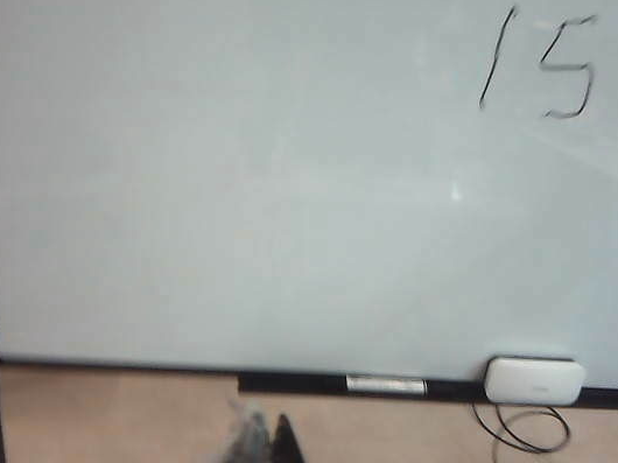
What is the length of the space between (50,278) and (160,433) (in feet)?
3.186

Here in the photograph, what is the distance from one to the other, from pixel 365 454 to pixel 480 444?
349 mm

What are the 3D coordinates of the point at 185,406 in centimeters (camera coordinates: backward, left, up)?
(-155.1, 35.5, -50.5)

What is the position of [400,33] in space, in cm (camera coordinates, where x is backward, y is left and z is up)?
(-53.7, -9.4, 20.3)

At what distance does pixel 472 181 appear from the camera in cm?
60.5

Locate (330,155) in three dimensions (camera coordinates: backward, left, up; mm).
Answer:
(-583, -24, 84)

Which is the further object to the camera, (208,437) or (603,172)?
(208,437)

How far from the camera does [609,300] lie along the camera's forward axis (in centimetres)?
68.0

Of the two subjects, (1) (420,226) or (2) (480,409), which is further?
(2) (480,409)

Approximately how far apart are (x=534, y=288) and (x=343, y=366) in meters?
0.263

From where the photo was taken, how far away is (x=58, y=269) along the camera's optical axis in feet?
2.025

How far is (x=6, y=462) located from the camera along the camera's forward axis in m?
0.739

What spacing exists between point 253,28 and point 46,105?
22.5cm

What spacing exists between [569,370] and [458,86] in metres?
0.404

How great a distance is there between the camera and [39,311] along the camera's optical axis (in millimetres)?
636

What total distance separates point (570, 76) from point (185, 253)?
0.469m

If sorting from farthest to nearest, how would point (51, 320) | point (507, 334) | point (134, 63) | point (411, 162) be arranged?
point (507, 334) → point (51, 320) → point (411, 162) → point (134, 63)

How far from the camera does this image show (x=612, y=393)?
0.735 metres

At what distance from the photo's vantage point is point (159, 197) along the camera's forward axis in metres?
0.590

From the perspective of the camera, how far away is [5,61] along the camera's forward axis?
0.525 metres

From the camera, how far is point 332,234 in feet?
2.036

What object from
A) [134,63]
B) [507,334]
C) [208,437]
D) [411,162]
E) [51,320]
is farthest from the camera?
[208,437]
